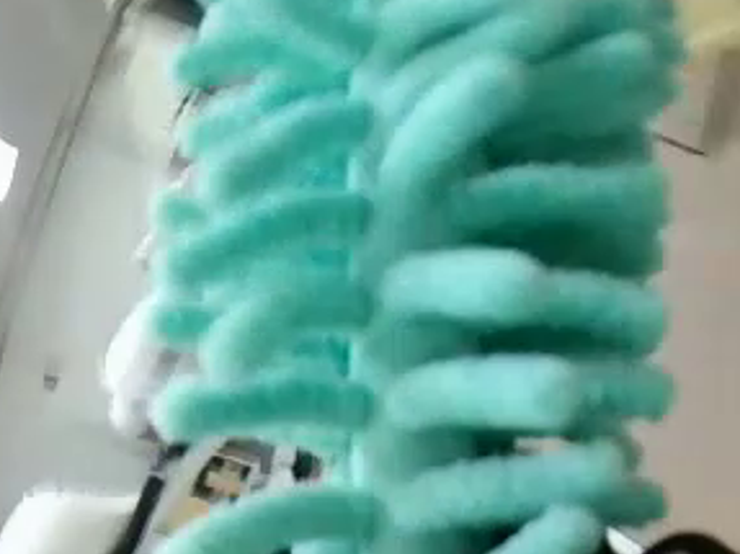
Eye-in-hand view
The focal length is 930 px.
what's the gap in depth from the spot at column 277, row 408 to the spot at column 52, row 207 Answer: ~5.03 metres
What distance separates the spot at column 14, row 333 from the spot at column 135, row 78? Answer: ~1.65 metres
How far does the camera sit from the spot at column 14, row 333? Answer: ~5.18 metres
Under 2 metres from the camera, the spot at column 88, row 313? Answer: no
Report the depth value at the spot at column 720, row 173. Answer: ~0.84 metres
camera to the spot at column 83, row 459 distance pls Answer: ~5.24 metres
